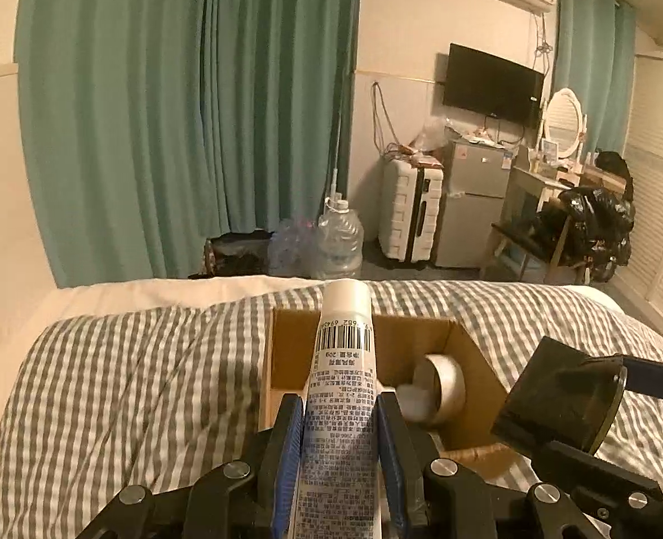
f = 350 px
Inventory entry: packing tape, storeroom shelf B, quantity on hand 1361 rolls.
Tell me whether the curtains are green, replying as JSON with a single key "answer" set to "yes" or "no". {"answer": "yes"}
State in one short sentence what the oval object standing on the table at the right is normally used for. It is a mirror, normally used for looking at one's reflection.
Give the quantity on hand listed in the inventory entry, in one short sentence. The quantity on hand is 1361 rolls.
How far away does point (452, 229) sit from the point where this was shot? Measure in centimeters. Reply in plain English. Close to 192.1 centimeters.
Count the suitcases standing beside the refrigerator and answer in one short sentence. There is one suitcase beside the refrigerator.
